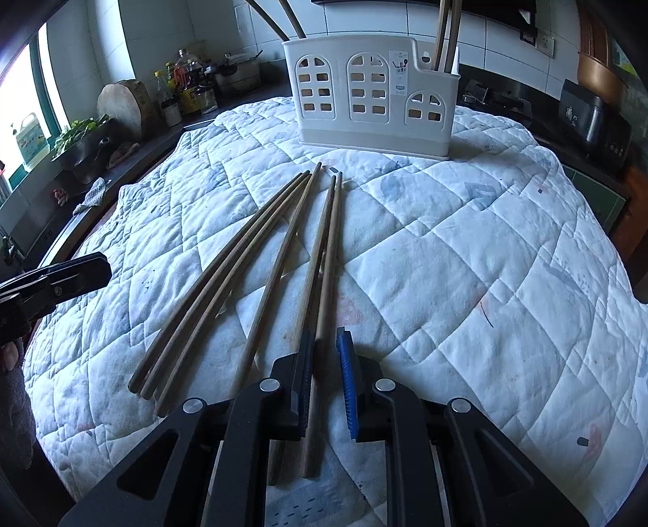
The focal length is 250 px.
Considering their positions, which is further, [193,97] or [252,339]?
[193,97]

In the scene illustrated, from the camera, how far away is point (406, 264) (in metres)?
0.16

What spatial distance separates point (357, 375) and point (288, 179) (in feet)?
0.69

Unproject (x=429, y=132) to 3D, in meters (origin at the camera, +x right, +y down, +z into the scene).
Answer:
(0.119, -0.160, 0.226)

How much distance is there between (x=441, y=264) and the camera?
0.16m

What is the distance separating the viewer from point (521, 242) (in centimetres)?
16.2

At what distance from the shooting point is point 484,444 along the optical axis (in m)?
0.05

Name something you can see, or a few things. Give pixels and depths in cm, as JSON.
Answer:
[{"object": "white quilted cloth", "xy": [466, 258], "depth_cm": 15.9}]

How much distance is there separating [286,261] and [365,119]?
193mm

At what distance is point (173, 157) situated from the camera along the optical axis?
371 millimetres

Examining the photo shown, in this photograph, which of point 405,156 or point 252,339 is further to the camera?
point 405,156

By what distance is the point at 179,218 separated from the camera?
227mm

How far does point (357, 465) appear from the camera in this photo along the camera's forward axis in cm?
9.2

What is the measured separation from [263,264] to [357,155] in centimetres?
17.4

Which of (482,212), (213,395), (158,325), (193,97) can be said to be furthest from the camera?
(193,97)

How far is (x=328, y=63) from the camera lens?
0.19 m

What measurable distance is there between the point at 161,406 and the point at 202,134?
477mm

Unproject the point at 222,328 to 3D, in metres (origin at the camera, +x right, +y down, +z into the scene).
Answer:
(-0.062, 0.033, 0.144)
